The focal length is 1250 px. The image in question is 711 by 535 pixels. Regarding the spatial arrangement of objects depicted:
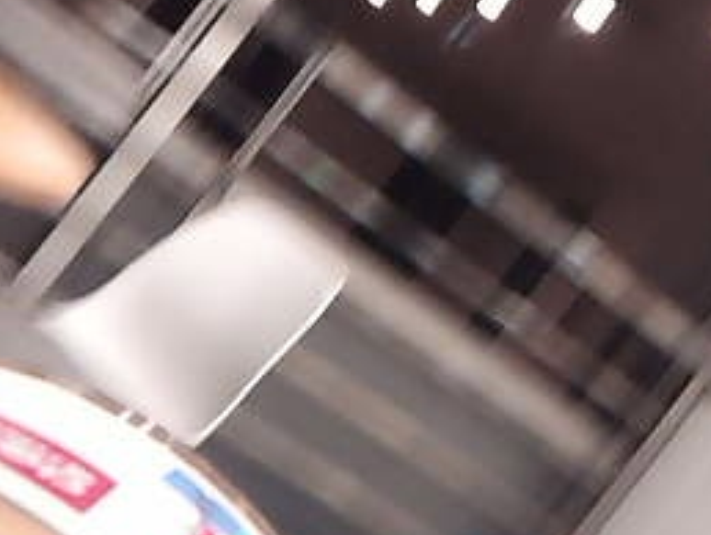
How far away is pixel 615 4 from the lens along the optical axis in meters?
3.003

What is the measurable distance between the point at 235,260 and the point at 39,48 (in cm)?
100.5

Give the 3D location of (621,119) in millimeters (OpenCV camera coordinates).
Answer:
(662, -368, 3078)

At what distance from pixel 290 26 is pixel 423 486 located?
122.2 cm

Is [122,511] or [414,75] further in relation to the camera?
[414,75]

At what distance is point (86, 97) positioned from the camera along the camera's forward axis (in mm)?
2842

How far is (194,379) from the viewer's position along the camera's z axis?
197.6cm

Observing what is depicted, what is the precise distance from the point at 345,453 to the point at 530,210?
0.768 meters

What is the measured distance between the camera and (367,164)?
117.52 inches

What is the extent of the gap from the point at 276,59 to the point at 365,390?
0.847 metres

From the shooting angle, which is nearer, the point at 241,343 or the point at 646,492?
the point at 241,343

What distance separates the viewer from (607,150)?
3093 millimetres

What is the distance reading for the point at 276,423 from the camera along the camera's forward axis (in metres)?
3.119

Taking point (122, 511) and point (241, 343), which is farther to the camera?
point (241, 343)

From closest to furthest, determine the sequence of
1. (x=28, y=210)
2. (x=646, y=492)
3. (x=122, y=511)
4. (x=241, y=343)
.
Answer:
1. (x=122, y=511)
2. (x=241, y=343)
3. (x=28, y=210)
4. (x=646, y=492)

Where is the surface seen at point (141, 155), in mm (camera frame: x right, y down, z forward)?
(-480, -252, 2875)

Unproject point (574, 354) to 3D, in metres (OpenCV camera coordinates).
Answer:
(0.568, 0.226, 3.215)

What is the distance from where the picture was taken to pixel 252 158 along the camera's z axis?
9.601 feet

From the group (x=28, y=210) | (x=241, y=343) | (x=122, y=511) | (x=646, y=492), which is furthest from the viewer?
(x=646, y=492)

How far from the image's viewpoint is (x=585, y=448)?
3.290m

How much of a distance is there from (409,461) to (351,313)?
0.437 m

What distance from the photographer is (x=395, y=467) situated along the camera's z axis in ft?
10.535

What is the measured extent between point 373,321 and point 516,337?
14.94 inches
